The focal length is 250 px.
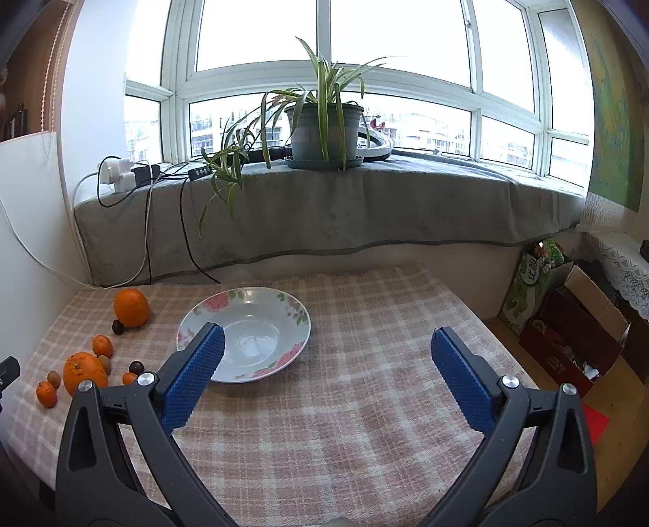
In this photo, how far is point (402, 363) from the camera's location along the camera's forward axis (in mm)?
276

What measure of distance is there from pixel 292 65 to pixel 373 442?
50.05 inches

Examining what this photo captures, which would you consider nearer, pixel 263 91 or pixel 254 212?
pixel 254 212

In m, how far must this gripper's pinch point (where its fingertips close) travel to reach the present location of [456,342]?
0.067

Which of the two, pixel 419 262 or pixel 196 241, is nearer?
pixel 196 241

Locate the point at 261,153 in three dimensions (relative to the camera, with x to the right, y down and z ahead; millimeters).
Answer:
(-140, -224, 498)

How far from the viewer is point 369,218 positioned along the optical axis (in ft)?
1.489

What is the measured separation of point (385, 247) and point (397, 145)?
3.052 feet

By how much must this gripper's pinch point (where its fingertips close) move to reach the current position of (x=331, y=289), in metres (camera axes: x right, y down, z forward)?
(0.008, 0.022, 0.303)

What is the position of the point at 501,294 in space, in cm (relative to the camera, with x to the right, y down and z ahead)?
(54.8, 12.2, 63.6)

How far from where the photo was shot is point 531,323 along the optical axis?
522 mm

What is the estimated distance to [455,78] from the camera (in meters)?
1.021

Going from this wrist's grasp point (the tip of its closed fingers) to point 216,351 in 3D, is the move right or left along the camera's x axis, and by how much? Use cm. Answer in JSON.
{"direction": "left", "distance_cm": 4.9}

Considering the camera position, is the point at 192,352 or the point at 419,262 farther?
the point at 419,262

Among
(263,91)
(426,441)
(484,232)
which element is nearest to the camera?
(426,441)

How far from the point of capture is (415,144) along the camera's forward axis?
46.95 inches

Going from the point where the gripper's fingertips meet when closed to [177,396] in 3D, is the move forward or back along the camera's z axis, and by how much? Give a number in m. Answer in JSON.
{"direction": "back", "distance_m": 0.068}

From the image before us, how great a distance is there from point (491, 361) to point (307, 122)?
1.510 feet

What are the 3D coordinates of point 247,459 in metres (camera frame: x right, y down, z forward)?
(-0.073, 0.190, 0.166)

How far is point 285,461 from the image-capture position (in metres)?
0.169

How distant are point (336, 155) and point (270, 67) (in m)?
0.873

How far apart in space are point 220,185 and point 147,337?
0.284 metres

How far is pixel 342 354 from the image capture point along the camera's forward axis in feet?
0.978

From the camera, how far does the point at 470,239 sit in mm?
510

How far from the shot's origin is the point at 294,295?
41.8cm

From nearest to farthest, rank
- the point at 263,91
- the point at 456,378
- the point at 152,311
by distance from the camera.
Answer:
the point at 456,378 < the point at 152,311 < the point at 263,91

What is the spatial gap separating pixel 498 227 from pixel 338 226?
403 millimetres
